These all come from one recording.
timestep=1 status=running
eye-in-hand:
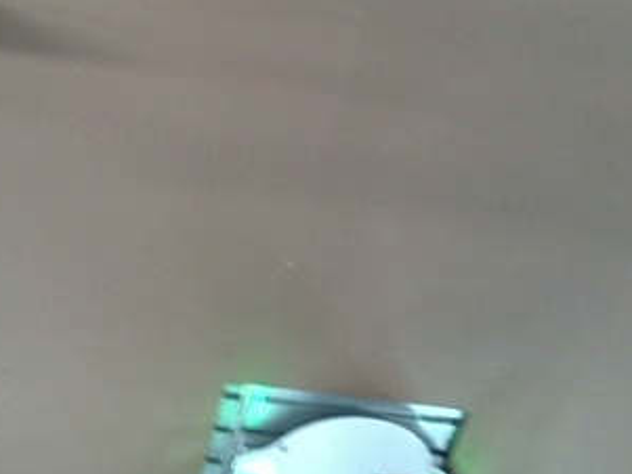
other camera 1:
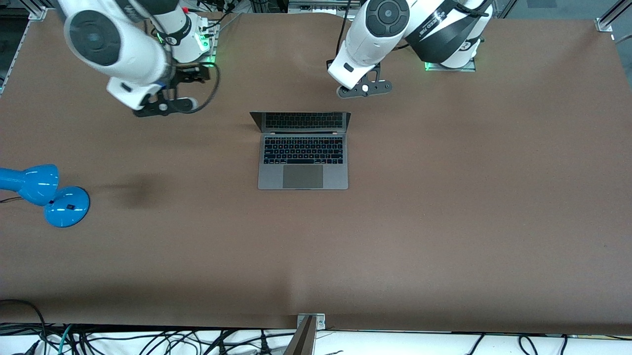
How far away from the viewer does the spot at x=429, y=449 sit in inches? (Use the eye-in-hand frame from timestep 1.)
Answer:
27.8
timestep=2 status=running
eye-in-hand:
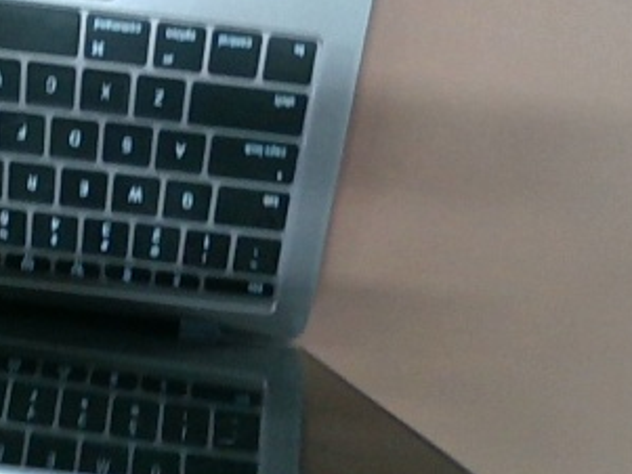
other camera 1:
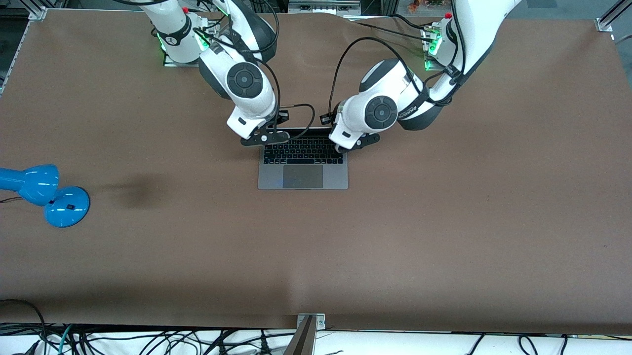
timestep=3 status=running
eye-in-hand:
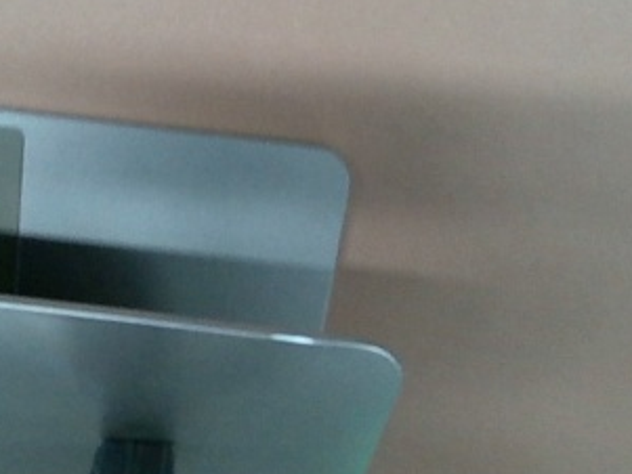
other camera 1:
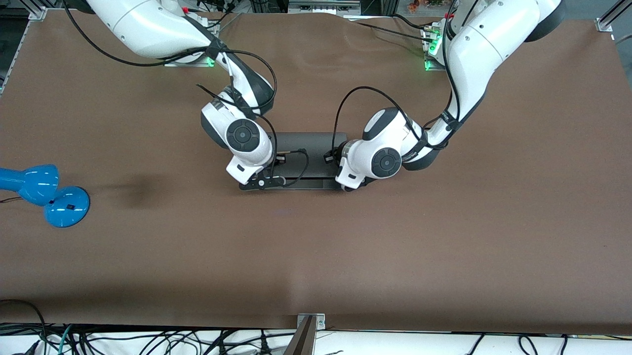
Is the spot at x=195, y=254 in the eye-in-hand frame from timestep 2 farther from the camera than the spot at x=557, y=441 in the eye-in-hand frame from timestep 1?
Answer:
no
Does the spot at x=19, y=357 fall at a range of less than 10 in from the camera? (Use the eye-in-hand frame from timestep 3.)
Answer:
yes
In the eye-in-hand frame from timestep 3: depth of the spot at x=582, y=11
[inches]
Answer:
8.5
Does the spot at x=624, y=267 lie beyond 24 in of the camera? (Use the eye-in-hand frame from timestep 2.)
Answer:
no
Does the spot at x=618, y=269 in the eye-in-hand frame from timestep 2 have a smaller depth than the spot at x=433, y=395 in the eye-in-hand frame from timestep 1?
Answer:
yes
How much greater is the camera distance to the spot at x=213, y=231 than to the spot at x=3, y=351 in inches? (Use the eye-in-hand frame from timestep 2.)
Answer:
3.0
